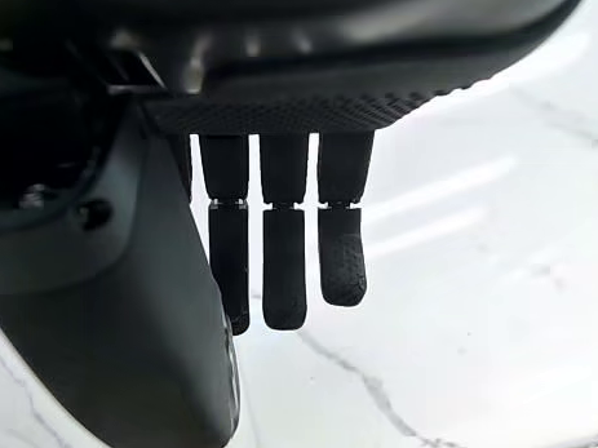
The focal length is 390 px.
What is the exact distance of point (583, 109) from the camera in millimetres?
537

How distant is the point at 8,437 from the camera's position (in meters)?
0.495

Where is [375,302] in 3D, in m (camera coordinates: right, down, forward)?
(0.096, 0.100, 0.498)

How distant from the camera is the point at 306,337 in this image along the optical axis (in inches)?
19.39

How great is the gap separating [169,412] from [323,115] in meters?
0.061

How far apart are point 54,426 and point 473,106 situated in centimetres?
72.1

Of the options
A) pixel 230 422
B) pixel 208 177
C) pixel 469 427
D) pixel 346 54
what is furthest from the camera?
pixel 469 427

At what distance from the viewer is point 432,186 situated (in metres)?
0.536

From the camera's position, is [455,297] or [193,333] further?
[455,297]

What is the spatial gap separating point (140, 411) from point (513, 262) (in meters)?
0.521

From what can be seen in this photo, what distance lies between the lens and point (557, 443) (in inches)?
16.41

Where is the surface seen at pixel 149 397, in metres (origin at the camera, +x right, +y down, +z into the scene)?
(-0.024, 0.027, 0.058)

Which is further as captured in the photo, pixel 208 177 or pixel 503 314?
pixel 503 314

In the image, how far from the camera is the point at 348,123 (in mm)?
83

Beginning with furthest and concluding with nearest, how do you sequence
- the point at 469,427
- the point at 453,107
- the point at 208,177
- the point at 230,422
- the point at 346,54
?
1. the point at 453,107
2. the point at 469,427
3. the point at 208,177
4. the point at 230,422
5. the point at 346,54

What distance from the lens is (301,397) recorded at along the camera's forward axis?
467mm

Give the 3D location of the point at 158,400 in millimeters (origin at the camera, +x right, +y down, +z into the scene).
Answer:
(-23, 28, 59)

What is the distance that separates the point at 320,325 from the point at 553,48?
48.3 centimetres

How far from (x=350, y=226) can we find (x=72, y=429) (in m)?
0.553

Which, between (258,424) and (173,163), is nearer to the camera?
(173,163)

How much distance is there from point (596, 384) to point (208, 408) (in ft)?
1.697

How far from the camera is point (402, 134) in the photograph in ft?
1.850

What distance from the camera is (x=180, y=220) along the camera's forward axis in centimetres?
5.9
